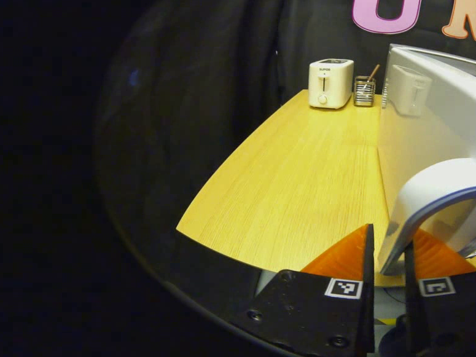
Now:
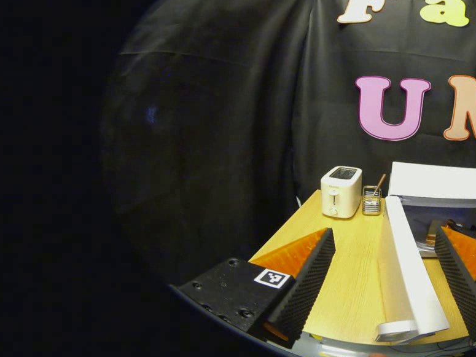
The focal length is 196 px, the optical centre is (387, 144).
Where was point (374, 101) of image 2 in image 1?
[370, 0]
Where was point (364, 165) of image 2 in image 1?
[356, 58]
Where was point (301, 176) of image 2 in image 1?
[285, 76]
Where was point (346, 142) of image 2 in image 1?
[336, 39]
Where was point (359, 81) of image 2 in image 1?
out of view
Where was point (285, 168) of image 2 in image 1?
[269, 72]
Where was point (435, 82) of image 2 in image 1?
out of view
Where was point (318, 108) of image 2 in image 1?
[309, 9]
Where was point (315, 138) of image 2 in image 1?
[303, 38]
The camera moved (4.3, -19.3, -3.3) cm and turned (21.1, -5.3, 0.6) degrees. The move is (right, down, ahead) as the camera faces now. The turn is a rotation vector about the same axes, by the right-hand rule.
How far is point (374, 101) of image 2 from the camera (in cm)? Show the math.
Same point in image 1: (370, 0)
Lens distortion: too large to triangulate
Depth by eye ≈ 81.2 cm
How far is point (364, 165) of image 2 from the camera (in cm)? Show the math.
Same point in image 1: (356, 58)
Lens distortion: too large to triangulate
Depth by eye ≈ 87.5 cm
